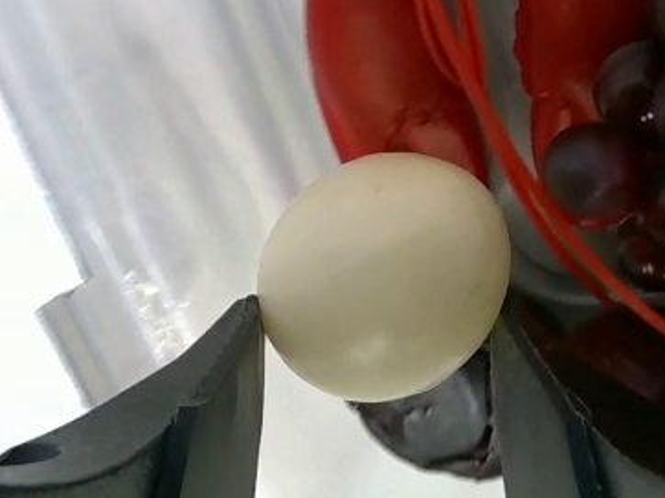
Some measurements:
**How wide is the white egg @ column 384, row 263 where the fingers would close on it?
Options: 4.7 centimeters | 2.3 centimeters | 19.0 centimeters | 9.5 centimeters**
4.7 centimeters

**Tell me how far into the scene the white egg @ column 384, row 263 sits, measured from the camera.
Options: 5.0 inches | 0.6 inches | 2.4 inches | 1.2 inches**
5.0 inches

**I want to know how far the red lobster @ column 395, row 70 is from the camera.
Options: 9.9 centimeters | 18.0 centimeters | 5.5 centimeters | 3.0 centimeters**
18.0 centimeters

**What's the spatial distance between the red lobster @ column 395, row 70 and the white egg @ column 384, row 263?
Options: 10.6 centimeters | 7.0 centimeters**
7.0 centimeters

